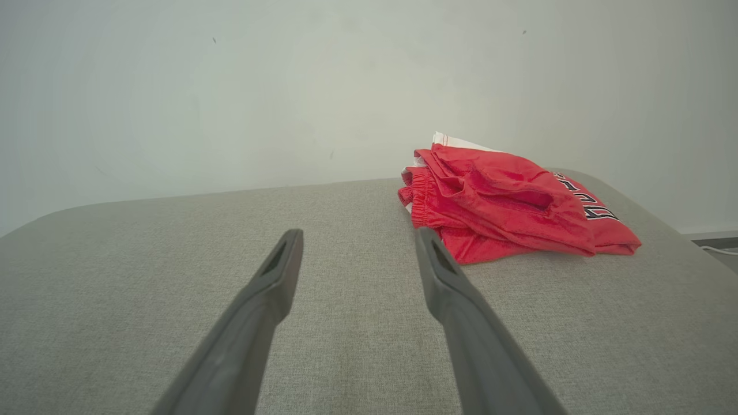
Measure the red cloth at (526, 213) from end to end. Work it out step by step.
Real span: about 22.3 cm
Endpoints: (399, 197), (626, 226)
Apparent span = sqrt((626 - 399)^2 + (226 - 197)^2) = 229 px
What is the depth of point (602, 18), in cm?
45.0
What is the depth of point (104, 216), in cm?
43.2
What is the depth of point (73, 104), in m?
0.561
